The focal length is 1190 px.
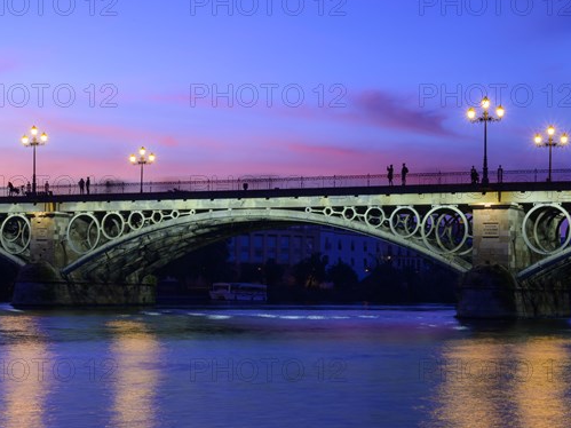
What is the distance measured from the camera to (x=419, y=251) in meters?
66.1

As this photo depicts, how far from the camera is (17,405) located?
2076 centimetres

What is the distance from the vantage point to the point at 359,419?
19520 millimetres

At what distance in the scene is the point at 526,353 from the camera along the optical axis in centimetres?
3542

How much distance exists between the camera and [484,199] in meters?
63.9

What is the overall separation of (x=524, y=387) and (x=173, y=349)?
14.1m

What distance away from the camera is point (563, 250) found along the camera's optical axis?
61828mm

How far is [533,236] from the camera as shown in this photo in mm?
64937

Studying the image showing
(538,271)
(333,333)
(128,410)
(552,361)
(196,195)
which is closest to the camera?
(128,410)

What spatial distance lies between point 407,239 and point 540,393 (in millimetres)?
43795

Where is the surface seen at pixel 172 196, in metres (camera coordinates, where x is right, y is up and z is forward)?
(-7.44, 1.16, 78.12)

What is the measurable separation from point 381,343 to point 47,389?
63.1 feet

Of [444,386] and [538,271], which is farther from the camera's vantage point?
[538,271]

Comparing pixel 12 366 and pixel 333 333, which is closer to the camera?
pixel 12 366

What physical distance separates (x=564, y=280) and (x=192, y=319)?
22.8 m

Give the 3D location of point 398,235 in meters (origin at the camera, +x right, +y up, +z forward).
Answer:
(6.46, -1.21, 67.66)

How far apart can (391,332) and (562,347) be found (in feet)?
40.7

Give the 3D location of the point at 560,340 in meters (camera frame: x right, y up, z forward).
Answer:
(9.95, -4.58, 42.88)

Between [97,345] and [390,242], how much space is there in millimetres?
32336

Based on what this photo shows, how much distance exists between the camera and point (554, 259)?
6190 centimetres

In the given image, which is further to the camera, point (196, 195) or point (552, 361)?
point (196, 195)

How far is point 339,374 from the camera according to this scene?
1084 inches

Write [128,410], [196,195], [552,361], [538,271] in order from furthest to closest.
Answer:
[196,195] > [538,271] > [552,361] > [128,410]
